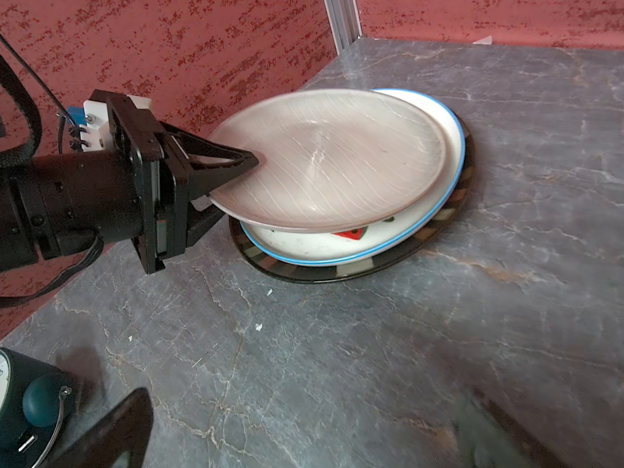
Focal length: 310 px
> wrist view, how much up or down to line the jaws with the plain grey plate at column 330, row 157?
Up: 0.7 inches
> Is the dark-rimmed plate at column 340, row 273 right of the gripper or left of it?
Right
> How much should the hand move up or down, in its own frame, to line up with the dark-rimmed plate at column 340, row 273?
Down: 1.4 inches
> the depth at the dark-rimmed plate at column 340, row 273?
Roughly 8.6 inches
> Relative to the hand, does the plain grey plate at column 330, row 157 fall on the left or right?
Right
